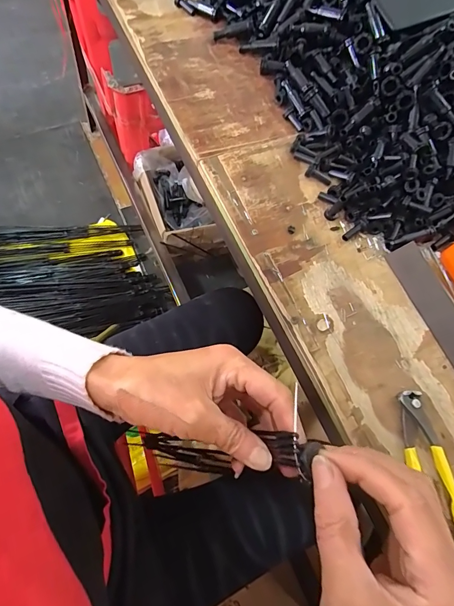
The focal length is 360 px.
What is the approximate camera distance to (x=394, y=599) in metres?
0.17

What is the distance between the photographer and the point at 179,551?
414 mm

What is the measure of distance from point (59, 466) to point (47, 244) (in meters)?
0.92

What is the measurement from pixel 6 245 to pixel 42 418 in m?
0.91

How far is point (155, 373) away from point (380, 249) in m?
0.38

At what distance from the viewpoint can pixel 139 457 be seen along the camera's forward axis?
3.268 ft

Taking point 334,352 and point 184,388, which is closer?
point 184,388

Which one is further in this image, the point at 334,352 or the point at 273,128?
the point at 273,128

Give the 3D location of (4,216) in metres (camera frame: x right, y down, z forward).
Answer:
(-0.741, -0.286, 1.139)

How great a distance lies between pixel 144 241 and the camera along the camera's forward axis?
124.5 centimetres

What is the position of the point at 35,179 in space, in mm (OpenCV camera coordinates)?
(-685, -437, 1228)

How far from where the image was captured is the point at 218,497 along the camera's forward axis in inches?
17.76

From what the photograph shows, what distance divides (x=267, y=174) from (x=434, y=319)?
0.29 meters

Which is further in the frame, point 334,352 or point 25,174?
point 25,174

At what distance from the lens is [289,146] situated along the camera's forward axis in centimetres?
53.1

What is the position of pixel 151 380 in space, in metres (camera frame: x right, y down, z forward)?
(-0.050, 0.050, 0.233)

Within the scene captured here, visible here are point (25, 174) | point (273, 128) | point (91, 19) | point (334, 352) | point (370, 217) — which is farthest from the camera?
point (25, 174)

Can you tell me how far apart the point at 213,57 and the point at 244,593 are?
0.95m

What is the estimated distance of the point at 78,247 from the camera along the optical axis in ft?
3.81

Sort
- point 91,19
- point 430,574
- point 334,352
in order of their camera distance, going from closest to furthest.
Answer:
point 430,574
point 334,352
point 91,19

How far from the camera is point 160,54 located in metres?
0.55

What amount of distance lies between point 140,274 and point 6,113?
0.86m

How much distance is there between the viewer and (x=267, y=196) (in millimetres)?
492
